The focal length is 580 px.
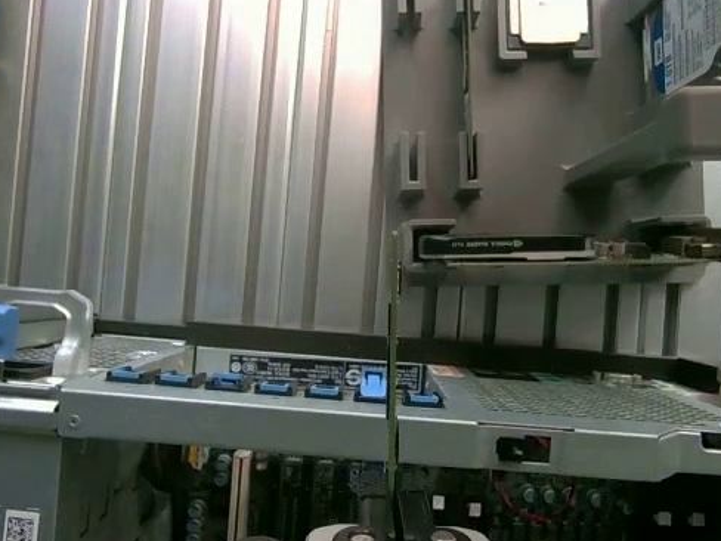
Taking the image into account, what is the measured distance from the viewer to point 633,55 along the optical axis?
1.237ft

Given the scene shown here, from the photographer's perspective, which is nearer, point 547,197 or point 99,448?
point 99,448

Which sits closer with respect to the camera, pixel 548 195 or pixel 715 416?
pixel 715 416

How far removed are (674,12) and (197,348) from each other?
1.141 feet

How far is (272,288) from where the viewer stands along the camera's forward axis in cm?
38.4

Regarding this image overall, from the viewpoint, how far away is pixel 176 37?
1.284 ft

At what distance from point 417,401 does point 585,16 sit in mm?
277

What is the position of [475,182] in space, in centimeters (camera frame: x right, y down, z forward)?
(7.0, -5.4, 35.6)

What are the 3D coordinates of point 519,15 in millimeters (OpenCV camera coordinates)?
(100, -161, 365)

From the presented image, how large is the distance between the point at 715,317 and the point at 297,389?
0.974ft

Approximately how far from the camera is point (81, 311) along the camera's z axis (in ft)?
0.821

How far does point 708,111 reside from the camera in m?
0.239

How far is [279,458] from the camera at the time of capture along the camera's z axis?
361 millimetres

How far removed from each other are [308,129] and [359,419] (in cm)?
23.2

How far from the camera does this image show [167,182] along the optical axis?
0.388 m

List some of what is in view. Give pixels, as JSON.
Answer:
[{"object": "ram", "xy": [392, 354]}]

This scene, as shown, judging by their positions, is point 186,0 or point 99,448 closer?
point 99,448

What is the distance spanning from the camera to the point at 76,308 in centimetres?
25.0
